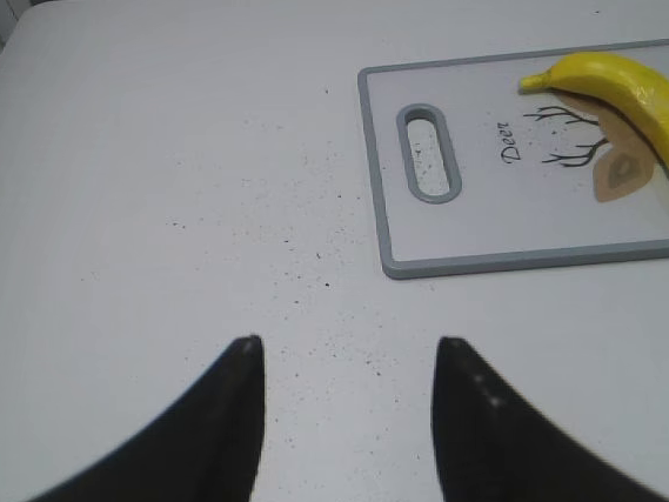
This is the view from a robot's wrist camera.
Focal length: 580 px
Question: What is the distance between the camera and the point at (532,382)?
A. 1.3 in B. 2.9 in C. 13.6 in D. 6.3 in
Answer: C

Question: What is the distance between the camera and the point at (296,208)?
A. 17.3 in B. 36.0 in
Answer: A

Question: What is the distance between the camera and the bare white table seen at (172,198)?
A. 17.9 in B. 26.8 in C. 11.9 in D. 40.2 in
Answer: A

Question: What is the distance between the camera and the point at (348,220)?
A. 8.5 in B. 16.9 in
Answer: B

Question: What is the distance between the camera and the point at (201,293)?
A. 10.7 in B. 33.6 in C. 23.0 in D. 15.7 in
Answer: D

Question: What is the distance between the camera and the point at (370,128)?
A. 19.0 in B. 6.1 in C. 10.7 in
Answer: A

